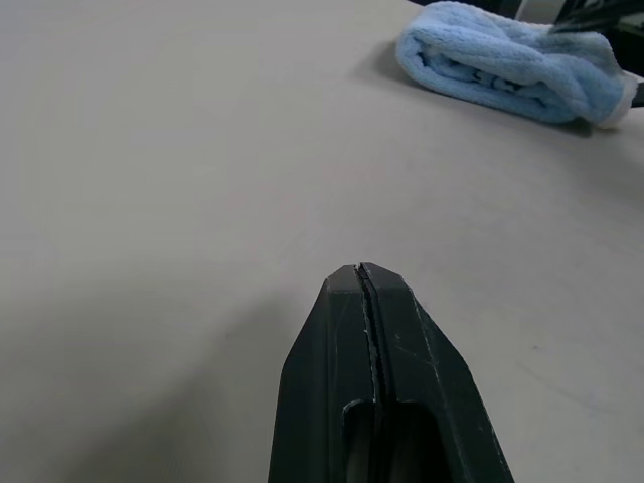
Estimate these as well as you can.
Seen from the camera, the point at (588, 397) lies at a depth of 14.7 cm.
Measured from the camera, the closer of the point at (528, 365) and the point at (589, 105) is the point at (528, 365).
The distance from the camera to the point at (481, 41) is 29.7 cm.
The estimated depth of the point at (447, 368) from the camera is 6.3 cm.
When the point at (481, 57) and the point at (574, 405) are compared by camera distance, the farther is the point at (481, 57).
